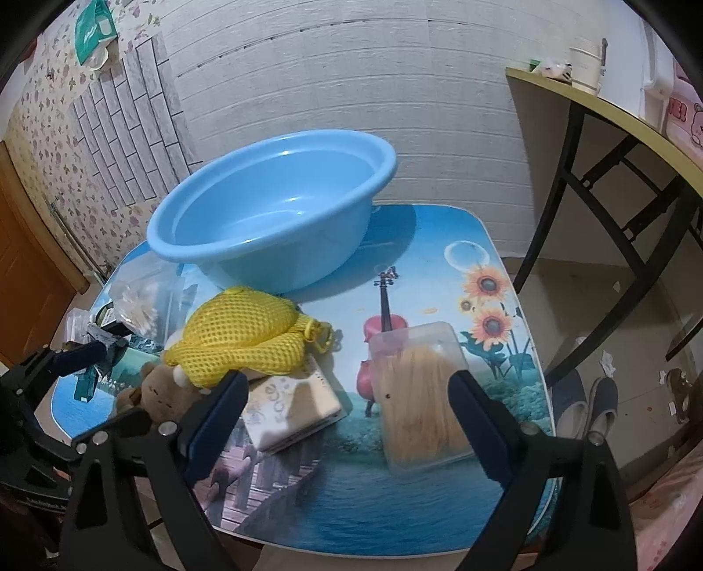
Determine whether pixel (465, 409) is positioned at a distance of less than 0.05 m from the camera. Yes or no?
No
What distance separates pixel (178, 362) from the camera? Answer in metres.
0.135
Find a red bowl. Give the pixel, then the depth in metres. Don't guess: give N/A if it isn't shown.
N/A
